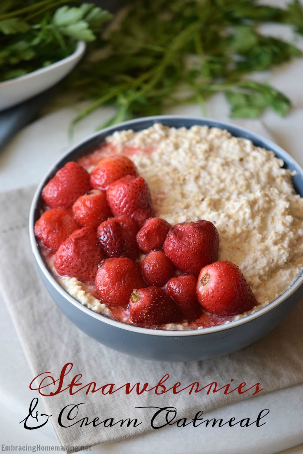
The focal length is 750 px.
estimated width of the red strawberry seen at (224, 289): 28 millimeters
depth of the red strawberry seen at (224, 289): 391 millimeters
